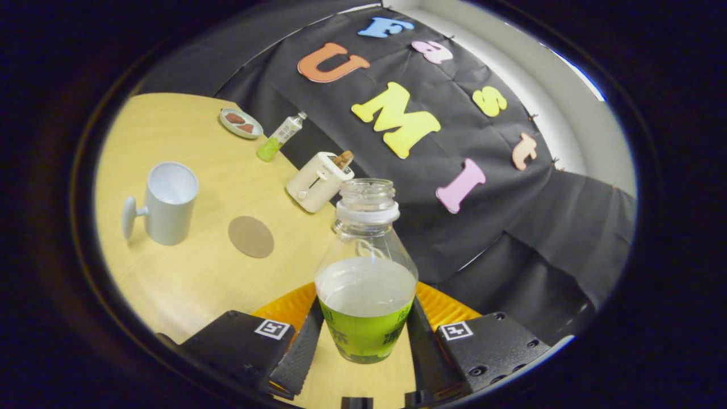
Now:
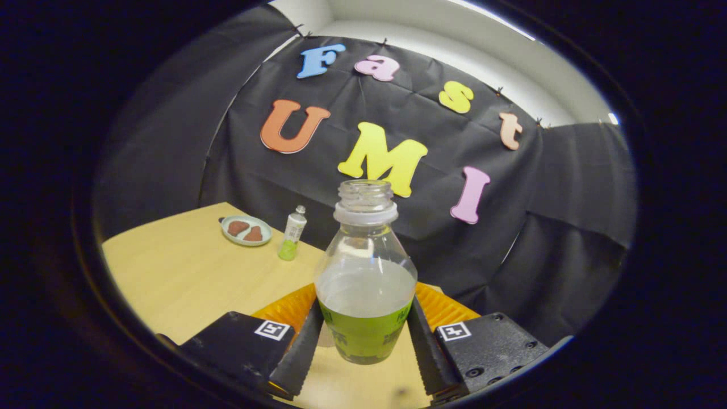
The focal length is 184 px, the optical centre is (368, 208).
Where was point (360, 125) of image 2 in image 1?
[390, 83]
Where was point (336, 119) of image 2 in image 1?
[372, 71]
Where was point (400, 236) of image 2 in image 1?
hidden
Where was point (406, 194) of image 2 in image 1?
[403, 156]
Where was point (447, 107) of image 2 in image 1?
[476, 104]
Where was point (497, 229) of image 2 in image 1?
[471, 233]
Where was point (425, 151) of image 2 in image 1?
[437, 128]
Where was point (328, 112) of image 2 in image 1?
[368, 64]
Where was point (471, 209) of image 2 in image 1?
[456, 199]
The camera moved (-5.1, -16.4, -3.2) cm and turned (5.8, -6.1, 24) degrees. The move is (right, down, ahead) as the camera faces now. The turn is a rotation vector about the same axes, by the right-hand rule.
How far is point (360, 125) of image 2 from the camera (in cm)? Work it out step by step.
Match in image 1: (390, 83)
Lens distortion: too large to triangulate
Depth ~ 74.7 cm
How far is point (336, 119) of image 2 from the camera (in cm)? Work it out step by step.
Match in image 1: (372, 71)
Lens distortion: too large to triangulate
Depth ~ 72.8 cm
